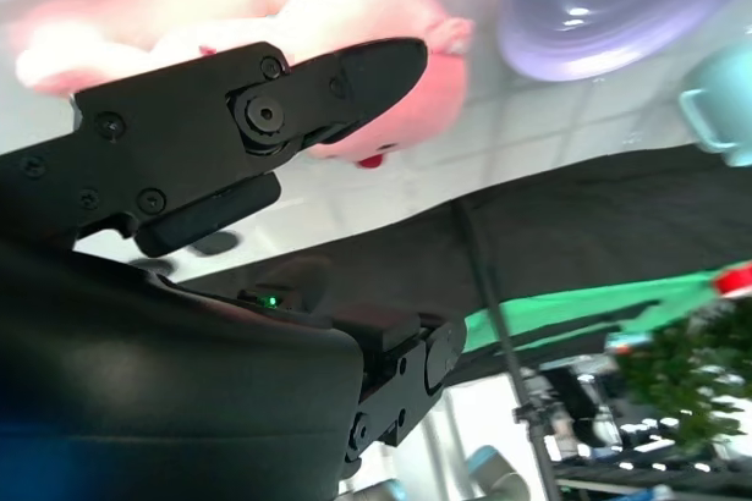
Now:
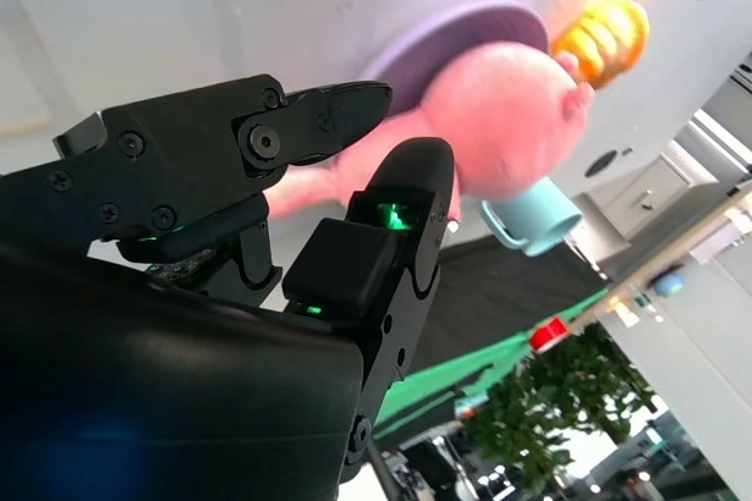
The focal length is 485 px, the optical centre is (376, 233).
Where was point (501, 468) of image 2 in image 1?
[652, 421]
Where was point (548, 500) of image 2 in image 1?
[704, 467]
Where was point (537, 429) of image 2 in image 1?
[703, 390]
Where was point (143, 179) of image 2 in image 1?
on the gripper
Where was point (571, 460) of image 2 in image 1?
[741, 432]
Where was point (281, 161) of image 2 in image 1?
on the gripper
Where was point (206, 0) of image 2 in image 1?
out of view
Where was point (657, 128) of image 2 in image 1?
out of view
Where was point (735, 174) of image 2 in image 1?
out of view
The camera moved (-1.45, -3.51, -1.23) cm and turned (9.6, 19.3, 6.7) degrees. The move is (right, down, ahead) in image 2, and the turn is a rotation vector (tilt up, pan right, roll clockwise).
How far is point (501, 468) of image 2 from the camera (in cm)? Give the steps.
In image 1: (652, 421)
Lens distortion: small
Without the rotation = (652, 421) rotated by (-9.6, -19.3, -6.7) degrees = (499, 466)
Parallax in x = 499 - 501 = -2 px, too small to triangulate
Depth: about 407.5 cm
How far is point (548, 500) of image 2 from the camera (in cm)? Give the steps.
In image 1: (704, 467)
Lens distortion: small
Without the rotation = (704, 467) rotated by (-9.6, -19.3, -6.7) degrees = (547, 499)
Parallax in x = 547 - 548 = -1 px, too small to triangulate
Depth: about 390.1 cm
